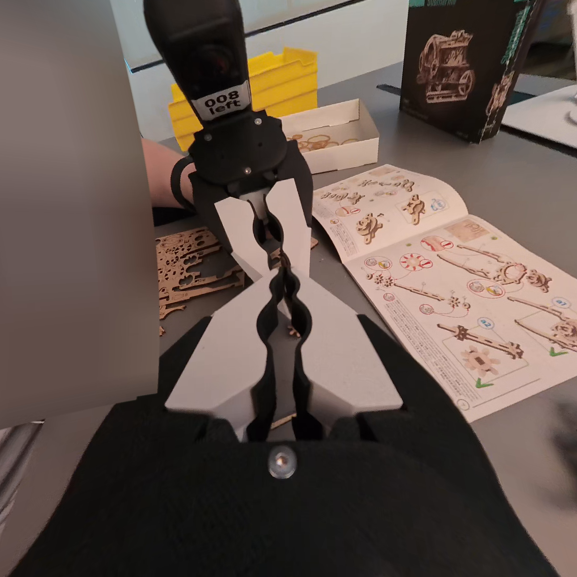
Report the depth value at the surface at (52,500). Give it in m.
Answer:
0.163 meters
How far is the yellow bin at (279,82) to the surface at (286,87) (m)?
Answer:
0.017 meters
How far does the surface at (291,236) lie from the point of view of this shot (m)?
Answer:
0.180 meters
Estimate how far from the lens the surface at (286,87) is. Give it in m.
Answer:
0.461 meters
Does the gap between the lens and the yellow bin at (279,82) exceed 1 meter?
Answer:
No
Depth to the surface at (199,252), please. Give it in m.
Answer:
0.303 meters
